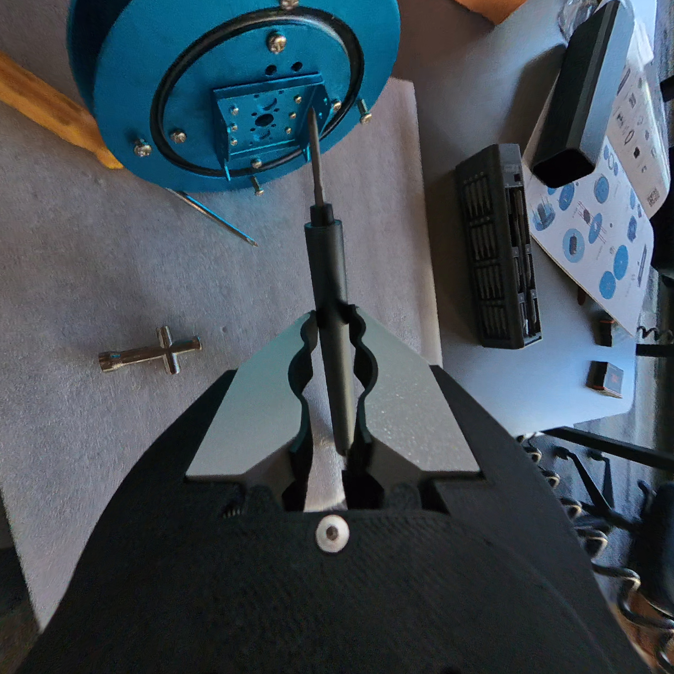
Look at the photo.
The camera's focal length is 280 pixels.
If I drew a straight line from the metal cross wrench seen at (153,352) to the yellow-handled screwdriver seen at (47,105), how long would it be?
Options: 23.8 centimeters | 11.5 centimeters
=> 11.5 centimeters
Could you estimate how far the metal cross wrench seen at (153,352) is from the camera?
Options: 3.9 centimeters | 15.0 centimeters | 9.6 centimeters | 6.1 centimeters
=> 15.0 centimeters
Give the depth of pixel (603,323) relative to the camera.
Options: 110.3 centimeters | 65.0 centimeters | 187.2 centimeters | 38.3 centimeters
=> 38.3 centimeters
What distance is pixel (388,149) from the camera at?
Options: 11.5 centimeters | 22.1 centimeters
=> 22.1 centimeters
